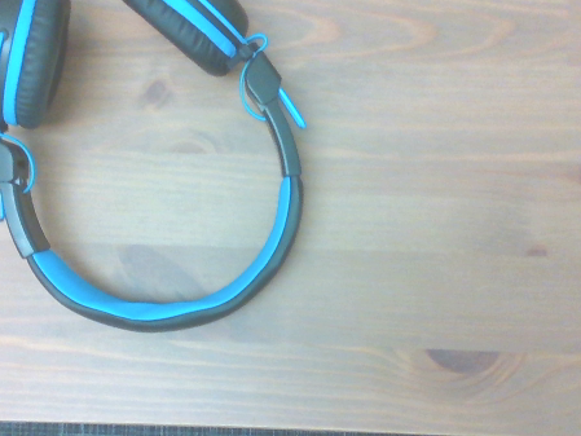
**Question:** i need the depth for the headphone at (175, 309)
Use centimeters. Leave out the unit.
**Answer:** 34.4

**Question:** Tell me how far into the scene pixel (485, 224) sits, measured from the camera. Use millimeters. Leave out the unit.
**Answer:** 372

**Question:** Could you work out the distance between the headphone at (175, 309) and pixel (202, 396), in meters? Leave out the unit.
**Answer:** 0.051

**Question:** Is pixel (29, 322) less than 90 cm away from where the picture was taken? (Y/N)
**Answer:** Y

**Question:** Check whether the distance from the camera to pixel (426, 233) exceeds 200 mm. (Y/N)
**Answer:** Y

